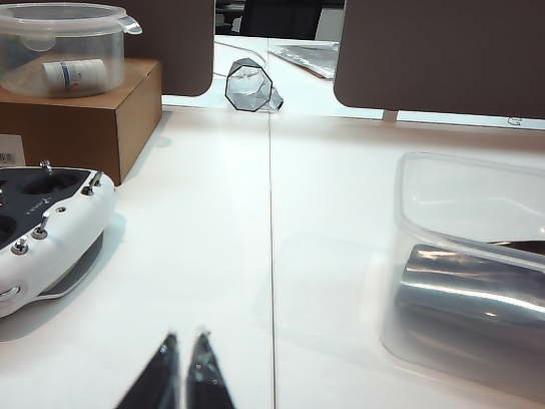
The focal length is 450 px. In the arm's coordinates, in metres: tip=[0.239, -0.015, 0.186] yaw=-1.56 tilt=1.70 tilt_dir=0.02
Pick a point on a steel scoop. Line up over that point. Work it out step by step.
Steel scoop: pixel (465, 298)
Where the gripper would land: below the picture
Gap right in the picture ≈ 0.184 m
Gap up in the picture ≈ 0.202 m
Picture right, in the arm's axes = (cos(yaw), sin(yaw)) = (cos(-1.56), sin(-1.56)) = (0.011, -1.000)
Picture up, in the arm's axes = (-sin(yaw), cos(yaw)) = (1.000, 0.011)
Move = gap right × picture right + gap up × picture up = 0.184 × (0.011, -1.000) + 0.202 × (1.000, 0.011) = (0.204, -0.182) m
Target = tip + move = (0.239, -0.015) + (0.204, -0.182) = (0.443, -0.197) m
Length of the move = √(0.204² + (-0.182)²) = 0.273 m
Already lined up (within 0.02 m)? 0.273 ≥ 0.02, so no
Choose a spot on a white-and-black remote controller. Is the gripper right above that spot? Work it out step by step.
White-and-black remote controller: pixel (0, 240)
Where the gripper would land: below the picture
Gap right in the picture ≈ -0.144 m
Gap up in the picture ≈ 0.194 m
Picture right, in the arm's axes = (cos(yaw), sin(yaw)) = (cos(-1.56), sin(-1.56)) = (0.011, -1.000)
Picture up, in the arm's axes = (-sin(yaw), cos(yaw)) = (1.000, 0.011)
Move = gap right × picture right + gap up × picture up = -0.144 × (0.011, -1.000) + 0.194 × (1.000, 0.011) = (0.192, 0.146) m
Target = tip + move = (0.239, -0.015) + (0.192, 0.146) = (0.431, 0.131) m
Length of the move = √(0.192² + 0.146²) = 0.241 m
Lined up (within 0.02 m)? 0.241 ≥ 0.02, so no
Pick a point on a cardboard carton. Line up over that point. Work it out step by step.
Cardboard carton: pixel (64, 123)
Where the gripper would land: below the picture
Gap right in the picture ≈ -0.165 m
Gap up in the picture ≈ 0.381 m
Picture right, in the arm's axes = (cos(yaw), sin(yaw)) = (cos(-1.56), sin(-1.56)) = (0.011, -1.000)
Picture up, in the arm's axes = (-sin(yaw), cos(yaw)) = (1.000, 0.011)
Move = gap right × picture right + gap up × picture up = -0.165 × (0.011, -1.000) + 0.381 × (1.000, 0.011) = (0.379, 0.169) m
Target = tip + move = (0.239, -0.015) + (0.379, 0.169) = (0.618, 0.154) m
Length of the move = √(0.379² + 0.169²) = 0.415 m
Already lined up (within 0.02 m)? 0.415 ≥ 0.02, so no
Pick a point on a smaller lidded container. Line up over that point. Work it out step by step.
Smaller lidded container: pixel (60, 48)
Where the gripper would land: below the picture
Gap right in the picture ≈ -0.172 m
Gap up in the picture ≈ 0.405 m
Picture right, in the arm's axes = (cos(yaw), sin(yaw)) = (cos(-1.56), sin(-1.56)) = (0.011, -1.000)
Picture up, in the arm's axes = (-sin(yaw), cos(yaw)) = (1.000, 0.011)
Move = gap right × picture right + gap up × picture up = -0.172 × (0.011, -1.000) + 0.405 × (1.000, 0.011) = (0.403, 0.176) m
Target = tip + move = (0.239, -0.015) + (0.403, 0.176) = (0.642, 0.161) m
Length of the move = √(0.403² + 0.176²) = 0.440 m
Already lined up (within 0.02 m)? 0.440 ≥ 0.02, so no
